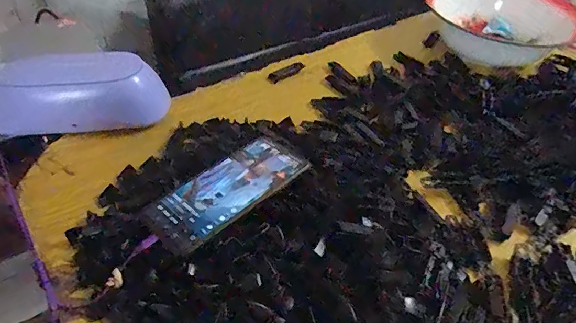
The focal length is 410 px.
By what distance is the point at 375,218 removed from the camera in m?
0.401

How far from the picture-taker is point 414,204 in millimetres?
435

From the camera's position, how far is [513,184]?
47.2 cm

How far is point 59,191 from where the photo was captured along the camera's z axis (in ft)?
1.467

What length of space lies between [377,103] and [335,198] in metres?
0.224

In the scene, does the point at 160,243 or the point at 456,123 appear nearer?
the point at 160,243

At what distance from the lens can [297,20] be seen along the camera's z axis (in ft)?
3.973

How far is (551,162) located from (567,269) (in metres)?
0.135

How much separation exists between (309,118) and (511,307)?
31.9 centimetres

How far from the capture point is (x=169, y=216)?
0.384 m

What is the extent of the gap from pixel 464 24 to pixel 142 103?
1.961ft

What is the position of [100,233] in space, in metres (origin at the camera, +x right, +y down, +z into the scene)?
(-0.180, 0.070, 0.393)

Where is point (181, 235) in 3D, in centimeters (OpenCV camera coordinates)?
(-9.6, 6.7, 37.1)

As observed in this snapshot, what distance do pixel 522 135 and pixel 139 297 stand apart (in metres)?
0.469

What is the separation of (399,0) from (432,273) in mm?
1202

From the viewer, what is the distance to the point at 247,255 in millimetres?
357

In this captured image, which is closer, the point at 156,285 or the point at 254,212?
the point at 156,285

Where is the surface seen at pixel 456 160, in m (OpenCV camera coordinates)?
(0.202, -0.001, 0.500)

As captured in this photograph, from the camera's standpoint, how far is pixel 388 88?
0.605 metres

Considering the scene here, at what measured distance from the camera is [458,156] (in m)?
0.505

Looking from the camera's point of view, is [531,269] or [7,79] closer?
[531,269]

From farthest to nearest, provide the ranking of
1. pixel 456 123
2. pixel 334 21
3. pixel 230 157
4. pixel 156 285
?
pixel 334 21, pixel 456 123, pixel 230 157, pixel 156 285

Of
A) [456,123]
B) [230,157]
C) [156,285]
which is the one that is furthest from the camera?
[456,123]
